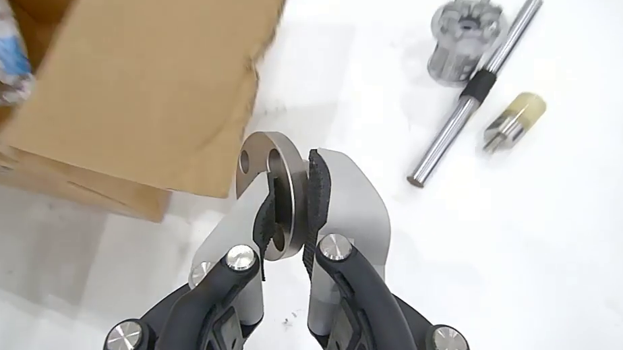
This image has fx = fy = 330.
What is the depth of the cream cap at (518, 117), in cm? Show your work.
Real size ≈ 6.1 cm
Edge pixels: (486, 151), (539, 96)
Size in the image = sqrt((539 - 486)^2 + (151 - 96)^2) = 76 px
Depth = focal length * real size / size in the image = 330 * 6.1 / 76 = 26.5 cm
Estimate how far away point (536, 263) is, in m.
0.232
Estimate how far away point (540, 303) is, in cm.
22.2
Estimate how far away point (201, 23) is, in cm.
20.0
